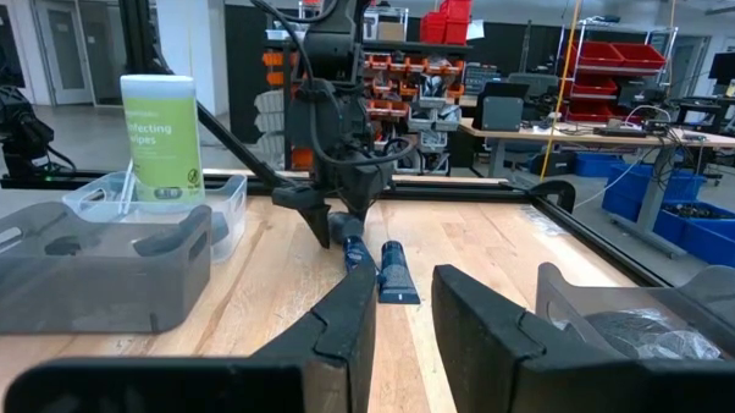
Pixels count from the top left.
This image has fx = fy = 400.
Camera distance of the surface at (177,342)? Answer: Around 34.2 cm
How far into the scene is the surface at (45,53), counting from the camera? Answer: Around 435.0 cm
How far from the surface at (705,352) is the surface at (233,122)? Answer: Around 387.3 cm
